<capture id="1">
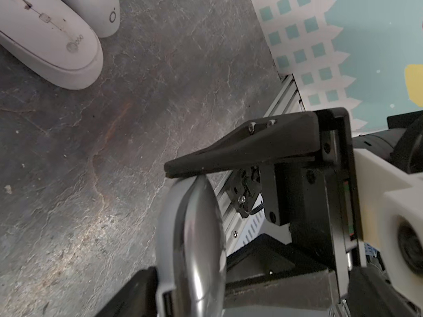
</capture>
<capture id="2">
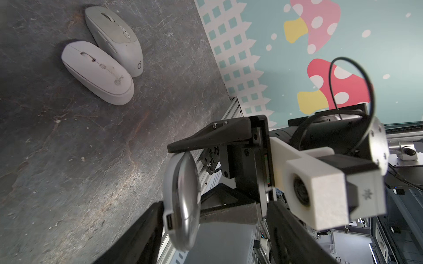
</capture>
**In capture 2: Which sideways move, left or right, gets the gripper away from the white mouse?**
Right.

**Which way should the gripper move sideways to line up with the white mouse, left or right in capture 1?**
Left.

